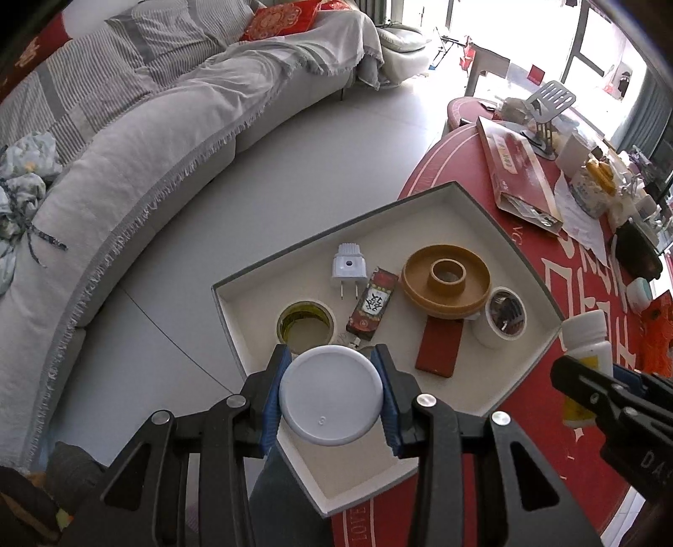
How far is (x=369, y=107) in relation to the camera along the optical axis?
1.234m

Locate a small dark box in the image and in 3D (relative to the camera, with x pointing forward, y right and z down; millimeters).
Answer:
[372,304], at (217, 36, 14)

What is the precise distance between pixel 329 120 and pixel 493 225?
4.038ft

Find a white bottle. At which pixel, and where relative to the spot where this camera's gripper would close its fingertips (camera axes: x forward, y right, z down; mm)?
(332,398), offset (-44, 1, 4)

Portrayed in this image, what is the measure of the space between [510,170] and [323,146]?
919 millimetres

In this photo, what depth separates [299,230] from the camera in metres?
0.823

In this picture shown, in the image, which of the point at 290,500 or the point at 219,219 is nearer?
the point at 290,500

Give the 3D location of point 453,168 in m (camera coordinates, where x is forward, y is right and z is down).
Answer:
(0.325, 0.183, -0.177)

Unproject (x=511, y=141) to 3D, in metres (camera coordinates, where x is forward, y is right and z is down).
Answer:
(0.351, 0.353, -0.286)

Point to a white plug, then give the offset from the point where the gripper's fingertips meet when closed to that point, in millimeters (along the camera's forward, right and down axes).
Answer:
(348, 269), offset (95, 17, -51)

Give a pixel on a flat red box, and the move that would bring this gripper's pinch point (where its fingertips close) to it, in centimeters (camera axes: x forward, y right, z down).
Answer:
(440,346), offset (7.0, 9.3, 1.5)

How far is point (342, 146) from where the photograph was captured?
104.3 cm

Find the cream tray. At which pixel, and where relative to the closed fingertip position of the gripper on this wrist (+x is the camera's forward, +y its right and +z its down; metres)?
(496, 235), offset (0.107, 0.184, -0.092)

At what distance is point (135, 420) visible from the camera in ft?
1.761

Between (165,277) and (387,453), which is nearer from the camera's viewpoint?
(387,453)

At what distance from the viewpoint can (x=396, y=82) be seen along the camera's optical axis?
4.069ft

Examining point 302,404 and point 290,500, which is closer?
point 302,404

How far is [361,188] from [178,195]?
25.16 inches

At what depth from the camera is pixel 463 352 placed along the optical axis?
8.12 inches

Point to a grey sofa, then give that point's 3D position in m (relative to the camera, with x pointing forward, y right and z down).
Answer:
(147, 160), at (0.464, -0.452, -0.316)

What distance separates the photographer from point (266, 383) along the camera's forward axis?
3.40 inches

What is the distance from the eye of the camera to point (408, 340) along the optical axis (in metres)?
0.213

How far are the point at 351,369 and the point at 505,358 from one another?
19.9 centimetres
